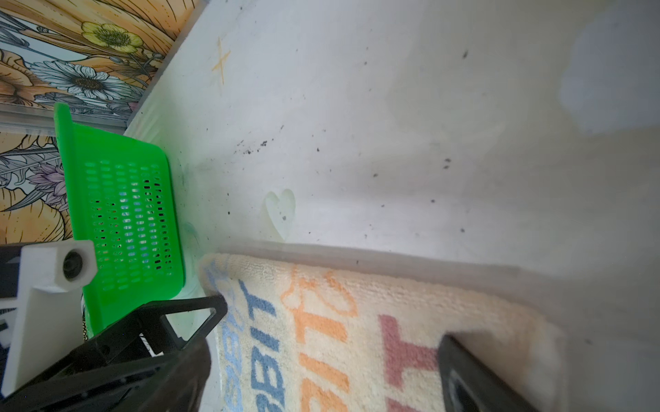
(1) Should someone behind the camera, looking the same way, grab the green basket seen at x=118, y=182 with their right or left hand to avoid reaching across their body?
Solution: left
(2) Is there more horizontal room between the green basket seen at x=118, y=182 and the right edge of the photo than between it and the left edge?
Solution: yes
